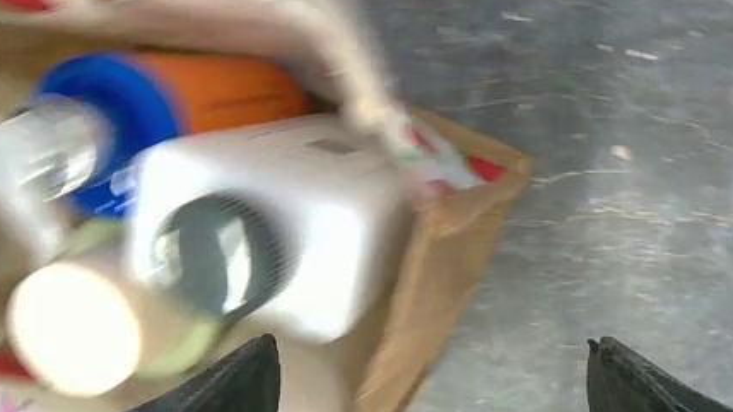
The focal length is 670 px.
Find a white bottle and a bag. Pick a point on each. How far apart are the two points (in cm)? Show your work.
White bottle: at (274, 223), depth ≈ 18.9 cm
Bag: at (296, 16), depth ≈ 22.4 cm
Difference across the image ≈ 7.3 cm
Depth difference = 22.4 - 18.9 = 3.5 cm
Distance = sqrt(difference across the image^2 + depth difference^2) = sqrt(7.3^2 + 3.5^2) = 8.1 cm
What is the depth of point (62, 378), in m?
0.233
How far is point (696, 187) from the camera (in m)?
0.325
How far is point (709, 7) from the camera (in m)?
0.301
